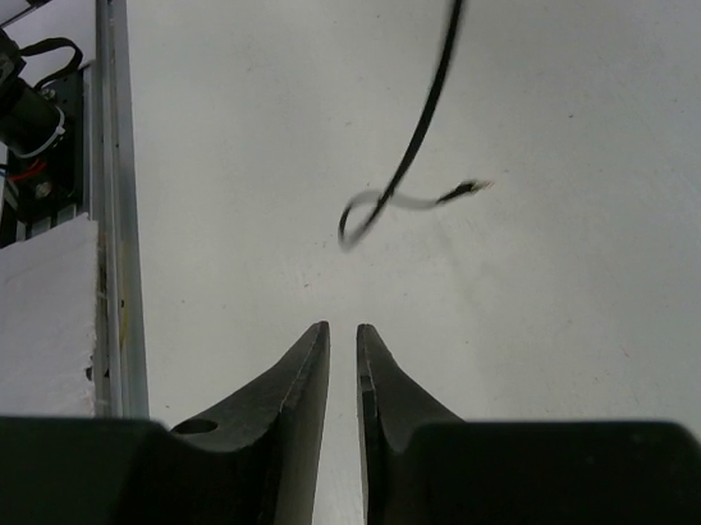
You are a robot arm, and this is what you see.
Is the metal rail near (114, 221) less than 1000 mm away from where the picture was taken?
yes
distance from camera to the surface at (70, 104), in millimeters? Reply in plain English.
Seen from the camera, the surface at (70, 104) lies at a depth of 565 mm.
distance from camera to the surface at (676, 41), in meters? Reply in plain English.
The surface at (676, 41) has a depth from the camera of 0.344 m.
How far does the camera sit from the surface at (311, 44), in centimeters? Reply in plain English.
The distance from the camera to the surface at (311, 44) is 47.9 cm.
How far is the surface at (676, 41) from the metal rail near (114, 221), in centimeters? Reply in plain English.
Going straight from the surface at (676, 41) to the metal rail near (114, 221) covers 47.7 cm.
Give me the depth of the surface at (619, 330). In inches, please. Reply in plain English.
From where the picture was taken, the surface at (619, 330) is about 10.6 in away.
